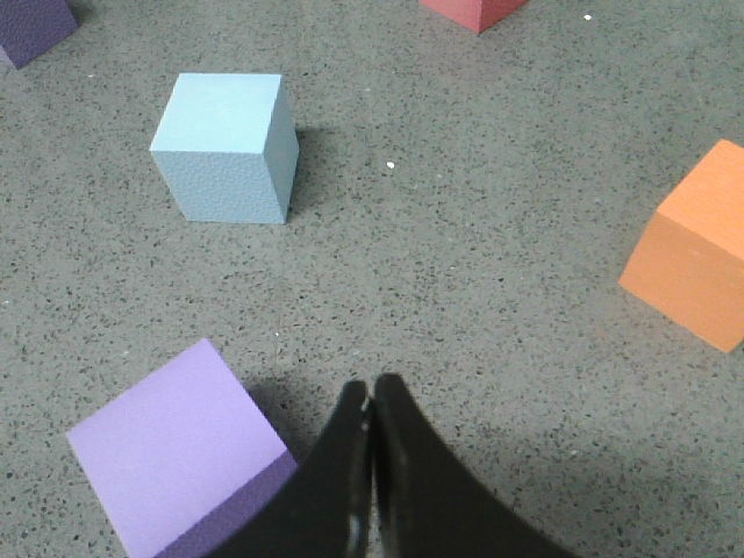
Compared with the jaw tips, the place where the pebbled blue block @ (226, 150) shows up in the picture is higher.
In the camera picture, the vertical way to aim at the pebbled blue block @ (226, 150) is up.
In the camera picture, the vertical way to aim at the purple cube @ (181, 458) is down.
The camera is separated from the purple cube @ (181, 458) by 20.7 cm.
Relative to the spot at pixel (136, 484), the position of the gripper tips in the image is higher.
